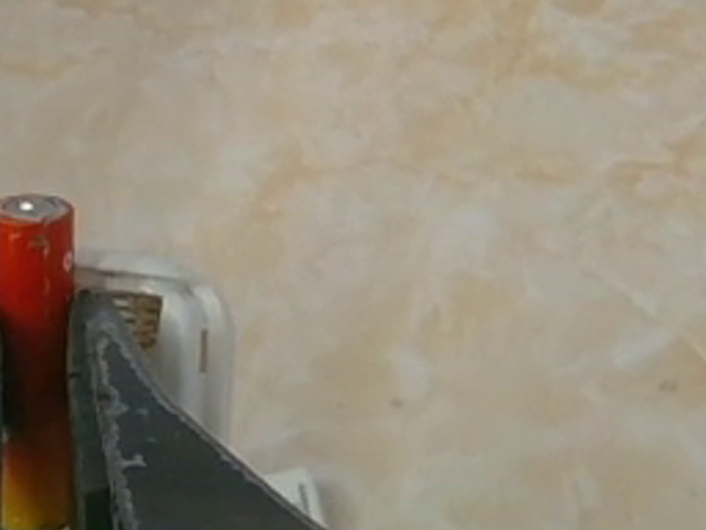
How far does the camera sit from the spot at x=572, y=506?
A) 268.8 centimetres
B) 85.1 centimetres
C) 47.9 centimetres
D) 151.3 centimetres
Answer: C
The spot at x=426, y=525 closer than 90 centimetres to the lens?
A) No
B) Yes
Answer: B
What is the distance between the camera and the spot at x=594, y=70?
A) 83.0 centimetres
B) 57.3 centimetres
Answer: B
How far into the scene is the spot at x=326, y=153, counting from the camera?
A) 57.6 centimetres
B) 27.7 centimetres
C) 247.8 centimetres
D) 119.4 centimetres
Answer: A
between the spot at x=605, y=106 and the spot at x=180, y=291 which is further from camera
A) the spot at x=180, y=291
B) the spot at x=605, y=106
Answer: B
From this vantage point, how far off is the spot at x=569, y=443?
A) 49.1 centimetres
B) 27.2 centimetres
Answer: A
